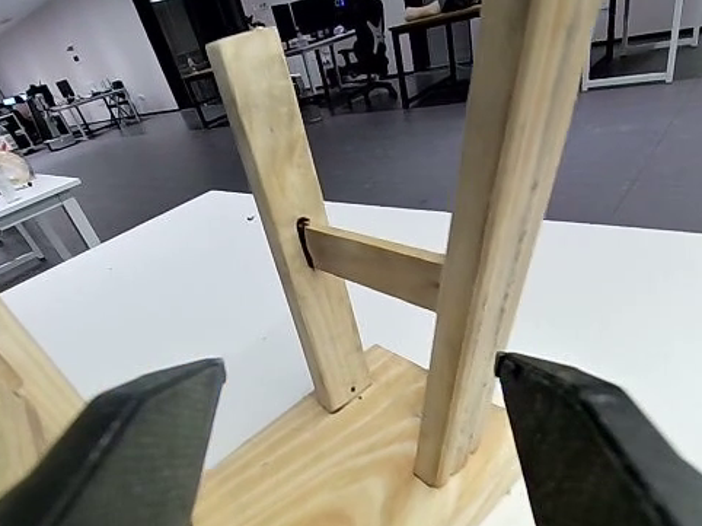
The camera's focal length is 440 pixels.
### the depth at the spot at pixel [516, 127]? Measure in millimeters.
121 millimeters

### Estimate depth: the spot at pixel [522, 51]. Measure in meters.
0.113 meters

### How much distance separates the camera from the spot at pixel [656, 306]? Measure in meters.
0.289 meters

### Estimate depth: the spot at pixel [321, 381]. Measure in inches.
10.2 inches

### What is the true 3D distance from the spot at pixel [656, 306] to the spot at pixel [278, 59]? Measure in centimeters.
27.9 centimeters

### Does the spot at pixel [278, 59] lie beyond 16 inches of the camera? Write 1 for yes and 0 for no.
0

